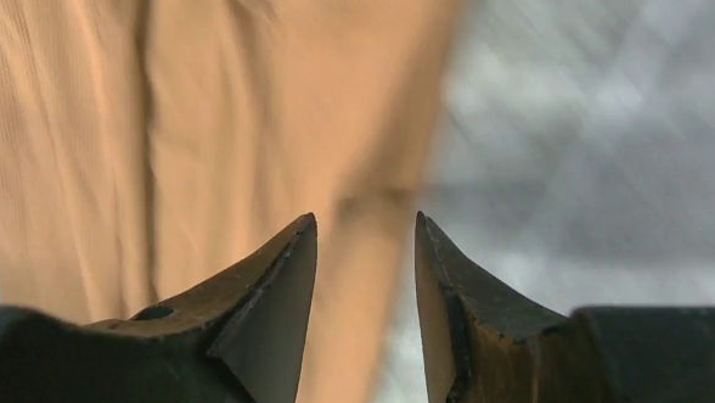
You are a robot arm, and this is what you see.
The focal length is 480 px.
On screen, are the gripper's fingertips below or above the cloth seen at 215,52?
The gripper's fingertips appear below the cloth seen at 215,52 in the picture.
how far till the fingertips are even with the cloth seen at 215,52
Roughly 6.0cm.
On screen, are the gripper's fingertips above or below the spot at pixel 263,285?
The gripper's fingertips appear above the spot at pixel 263,285 in the image.
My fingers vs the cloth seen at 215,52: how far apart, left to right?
Roughly 5.4cm left for the cloth seen at 215,52.
